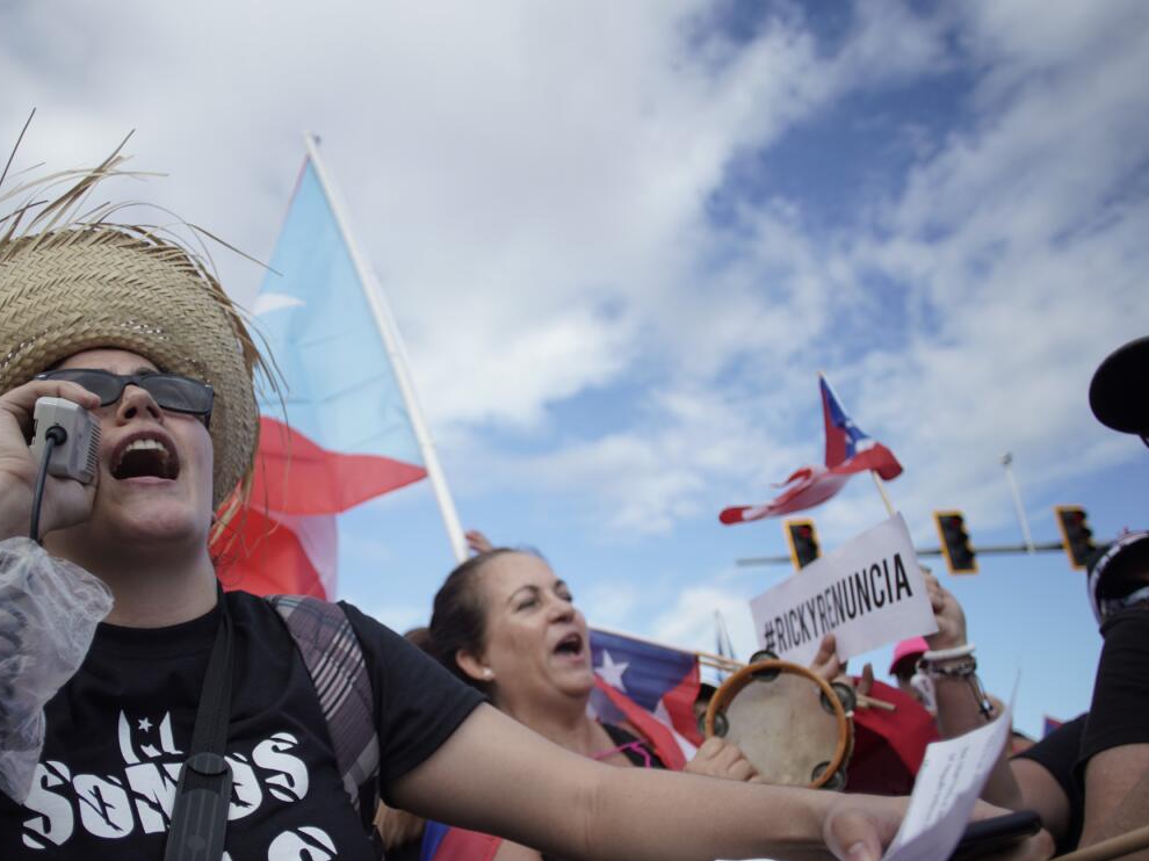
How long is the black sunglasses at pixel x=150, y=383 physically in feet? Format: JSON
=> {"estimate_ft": 0.5}
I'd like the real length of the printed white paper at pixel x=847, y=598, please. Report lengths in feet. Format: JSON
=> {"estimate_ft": 0.9}
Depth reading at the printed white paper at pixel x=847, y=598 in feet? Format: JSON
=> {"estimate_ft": 5.7}
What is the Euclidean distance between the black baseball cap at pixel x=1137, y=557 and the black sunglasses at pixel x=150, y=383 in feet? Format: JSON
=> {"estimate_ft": 5.1}
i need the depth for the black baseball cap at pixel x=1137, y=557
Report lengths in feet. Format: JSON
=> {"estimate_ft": 5.6}
